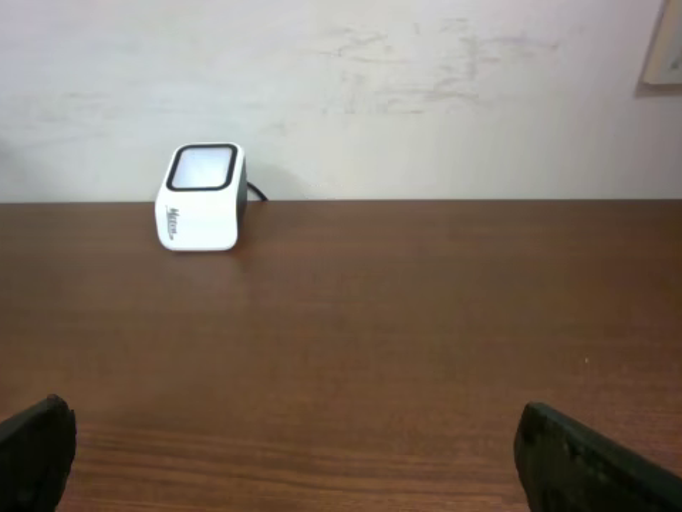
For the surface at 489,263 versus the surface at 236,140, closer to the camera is the surface at 489,263.
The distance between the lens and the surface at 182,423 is 298 mm.
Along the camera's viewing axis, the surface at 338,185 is 625 mm out.
